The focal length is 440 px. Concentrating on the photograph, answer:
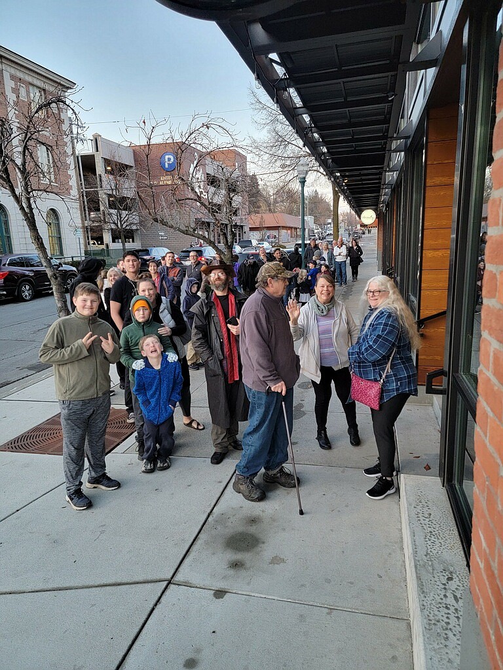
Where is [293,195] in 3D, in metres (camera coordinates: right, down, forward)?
(2.48, -8.34, 26.28)

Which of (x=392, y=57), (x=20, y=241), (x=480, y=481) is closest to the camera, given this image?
(x=480, y=481)

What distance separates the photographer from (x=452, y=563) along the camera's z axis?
232 cm

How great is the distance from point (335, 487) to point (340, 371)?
1169mm

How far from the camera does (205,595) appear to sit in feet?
8.50

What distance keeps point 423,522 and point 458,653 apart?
35.2 inches

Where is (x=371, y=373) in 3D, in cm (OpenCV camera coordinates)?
(92, 29, 338)

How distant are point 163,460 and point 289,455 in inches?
47.6

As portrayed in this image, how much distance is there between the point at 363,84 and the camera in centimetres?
468

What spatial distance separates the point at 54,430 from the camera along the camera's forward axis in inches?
203

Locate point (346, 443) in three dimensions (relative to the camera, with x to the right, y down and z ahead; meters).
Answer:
(0.96, 1.10, 4.48)

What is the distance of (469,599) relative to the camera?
1796mm

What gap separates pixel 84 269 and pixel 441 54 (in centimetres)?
415

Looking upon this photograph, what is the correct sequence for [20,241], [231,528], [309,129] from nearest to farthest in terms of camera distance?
1. [231,528]
2. [309,129]
3. [20,241]

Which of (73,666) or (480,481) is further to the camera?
(73,666)

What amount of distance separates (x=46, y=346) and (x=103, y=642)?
6.76 feet

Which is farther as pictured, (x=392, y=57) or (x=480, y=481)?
(x=392, y=57)

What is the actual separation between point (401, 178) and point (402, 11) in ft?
17.3

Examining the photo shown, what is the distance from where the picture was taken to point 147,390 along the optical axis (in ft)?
13.7

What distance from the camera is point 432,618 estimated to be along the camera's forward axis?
199 cm

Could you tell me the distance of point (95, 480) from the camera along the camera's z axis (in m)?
3.87

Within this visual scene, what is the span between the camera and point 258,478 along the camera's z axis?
3.95 meters

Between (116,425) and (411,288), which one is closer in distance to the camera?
(116,425)
